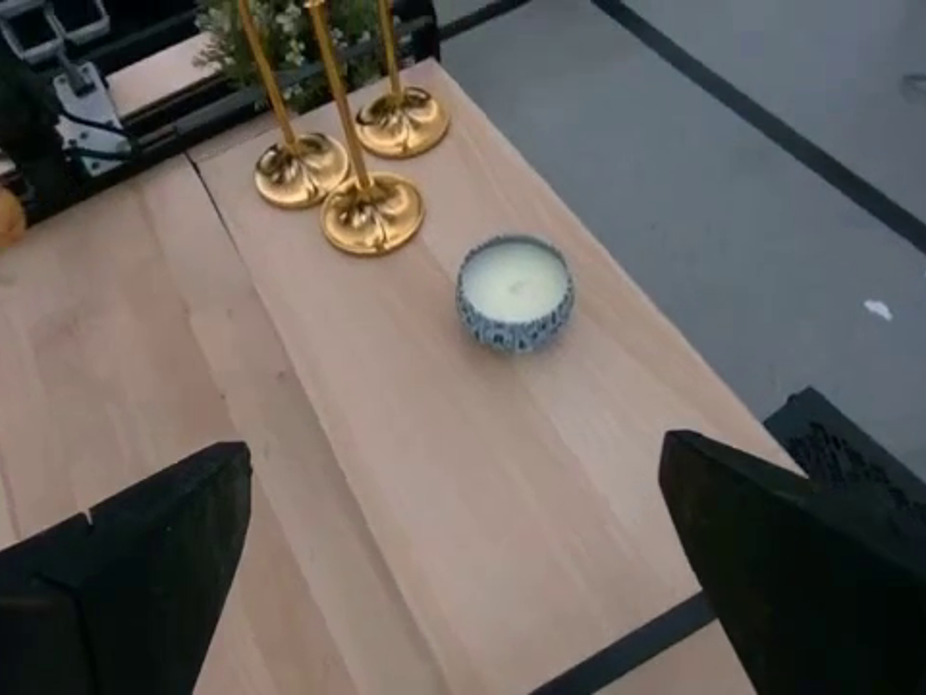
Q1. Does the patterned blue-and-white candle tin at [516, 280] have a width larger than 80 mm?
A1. no

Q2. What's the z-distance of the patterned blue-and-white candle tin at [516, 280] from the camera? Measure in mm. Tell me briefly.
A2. 331 mm or so.

